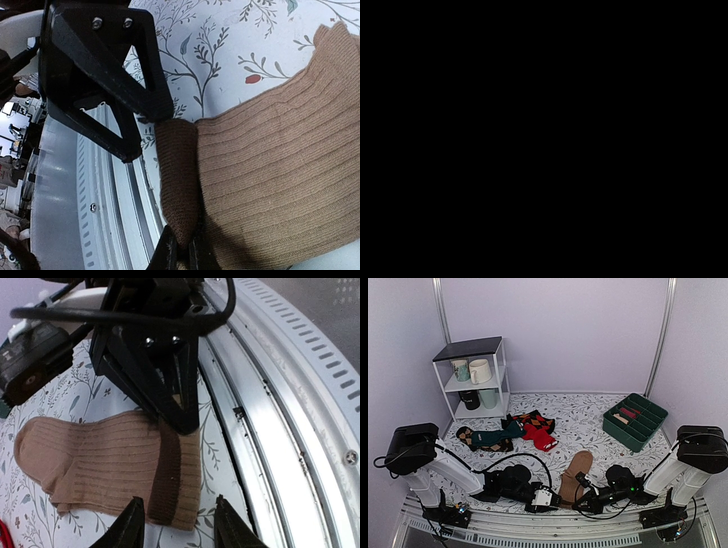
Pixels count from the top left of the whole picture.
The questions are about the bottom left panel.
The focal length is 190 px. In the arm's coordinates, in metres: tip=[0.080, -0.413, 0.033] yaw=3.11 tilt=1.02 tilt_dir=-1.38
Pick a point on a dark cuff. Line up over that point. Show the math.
Dark cuff: at (166, 475)
Spot straight below the gripper: (188, 508)
Error right in the image ≈ -0.013 m
Error up in the image ≈ 0.021 m
Image right, in the arm's axes = (cos(yaw), sin(yaw)) = (cos(3.11), sin(3.11)) = (-1.000, 0.032)
Image up, in the arm's axes = (-sin(yaw), cos(yaw)) = (-0.032, -1.000)
Move = error right × image right + error up × image up = -0.013 × (-1.000, 0.032) + 0.021 × (-0.032, -1.000) = (0.012, -0.021) m
Goal = tip + move = (0.080, -0.413) + (0.012, -0.021) = (0.092, -0.434) m
Length of the move = √(0.012² + (-0.021)²) = 0.024 m
Lined up before the move (within 0.02 m)? 0.024 ≥ 0.02, so no
